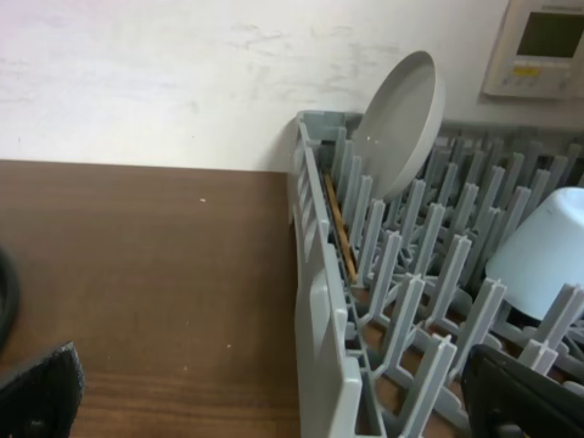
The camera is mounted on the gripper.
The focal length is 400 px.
Say the depth of point (402,26). Use centimetres. Roughly is fine. Tell me briefly. -> Roughly 53 cm from the viewpoint.
What distance separates point (38,246) from the camera? Use centimetres. Roughly is fine. Tell me briefly. -> Looks like 40 cm.
Please report the distance between the lens and point (515,220). Use centimetres. Roughly is fine. Tell me briefly. -> The depth is 41 cm.
